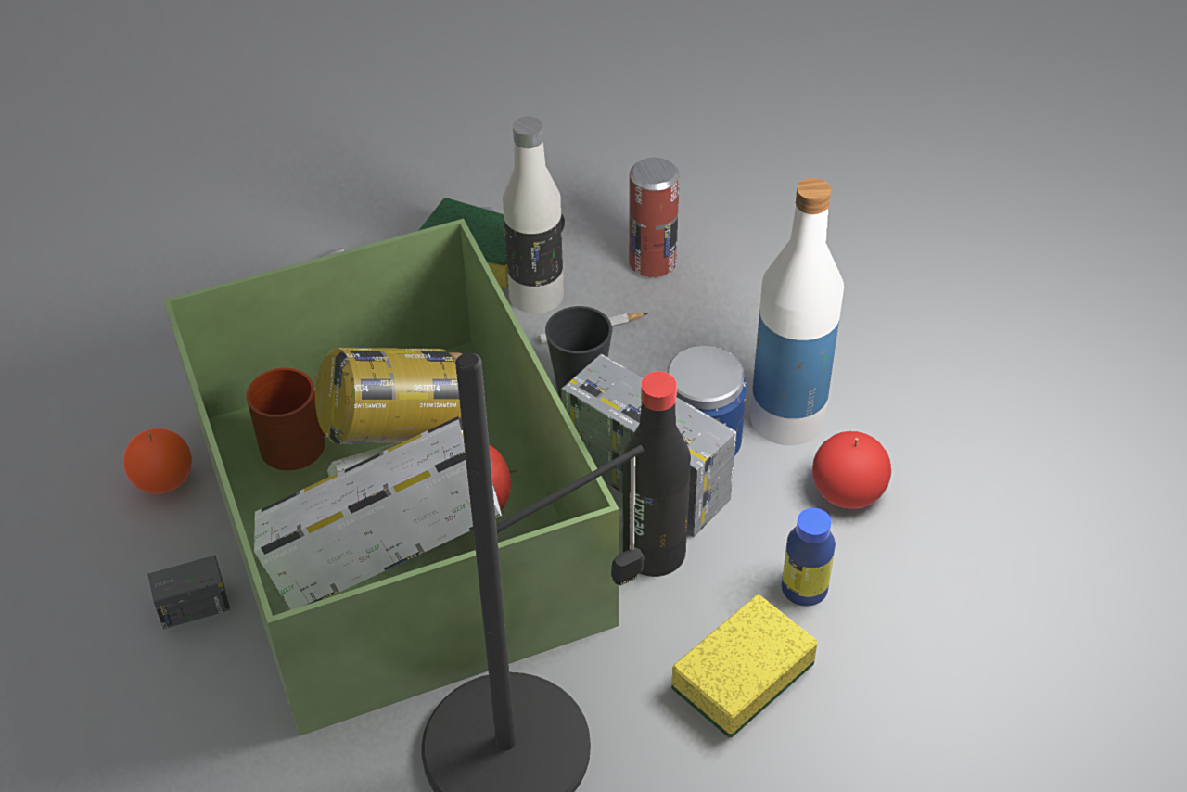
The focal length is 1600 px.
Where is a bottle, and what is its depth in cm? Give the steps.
Pixel: (797, 326)
Edge pixels: (760, 306), (839, 316)
Size in the image = √((839 - 760)² + (316 - 306)²) = 80 px
True size ≈ 7.4 cm
Distance from the camera = focal length · true size / size in the image = 1600 · 7.4 / 80 = 148.0 cm
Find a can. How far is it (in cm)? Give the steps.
Pixel: (653, 217)
Edge pixels: (628, 217), (677, 218)
Size in the image = √((677 - 628)² + (218 - 217)²) = 49 px
True size ≈ 5.2 cm
Distance from the camera = focal length · true size / size in the image = 1600 · 5.2 / 49 = 169.8 cm
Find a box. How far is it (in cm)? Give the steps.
Pixel: (188, 592)
Edge pixels: (154, 601), (223, 582)
Size in the image = √((223 - 154)² + (601 - 582)²) = 72 px
True size ≈ 6.2 cm
Distance from the camera = focal length · true size / size in the image = 1600 · 6.2 / 72 = 137.8 cm
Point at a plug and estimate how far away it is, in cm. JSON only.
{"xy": [627, 566], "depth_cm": 126.3}
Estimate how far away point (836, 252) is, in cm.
180.4
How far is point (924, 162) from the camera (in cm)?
191.1
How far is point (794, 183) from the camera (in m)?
1.888
